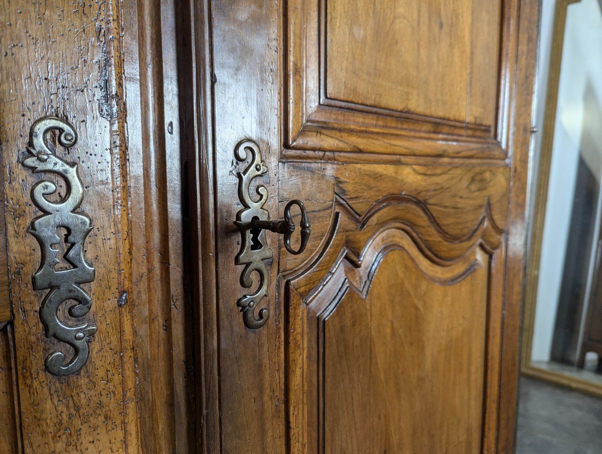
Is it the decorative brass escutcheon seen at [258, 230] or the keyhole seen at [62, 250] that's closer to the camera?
The keyhole
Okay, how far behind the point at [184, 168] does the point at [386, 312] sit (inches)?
Approx. 7.7 inches
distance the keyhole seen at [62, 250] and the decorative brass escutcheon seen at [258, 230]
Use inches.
Approx. 7.1 inches
